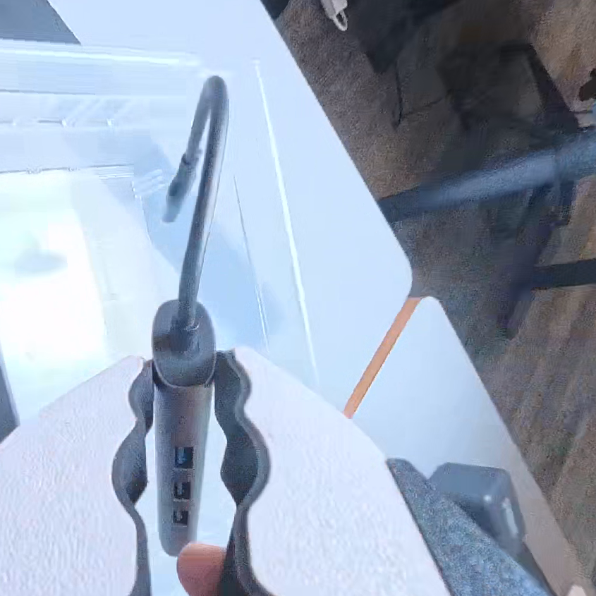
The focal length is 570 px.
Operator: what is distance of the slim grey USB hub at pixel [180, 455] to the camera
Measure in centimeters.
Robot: 14.2 cm
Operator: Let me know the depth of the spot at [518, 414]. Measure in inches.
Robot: 88.7 in
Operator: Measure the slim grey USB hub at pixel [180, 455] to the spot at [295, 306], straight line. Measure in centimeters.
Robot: 14.6 cm
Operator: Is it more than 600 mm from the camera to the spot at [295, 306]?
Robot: no
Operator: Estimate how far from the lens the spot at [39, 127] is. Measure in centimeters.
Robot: 24.7 cm
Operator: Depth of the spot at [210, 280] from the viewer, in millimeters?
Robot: 326 mm
